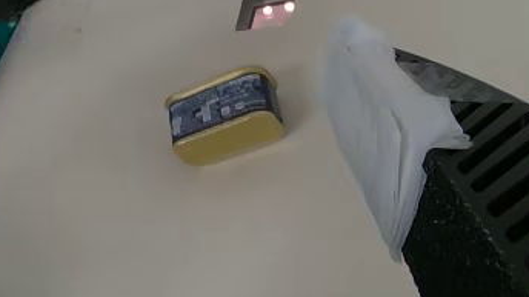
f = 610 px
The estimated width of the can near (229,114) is 94mm.
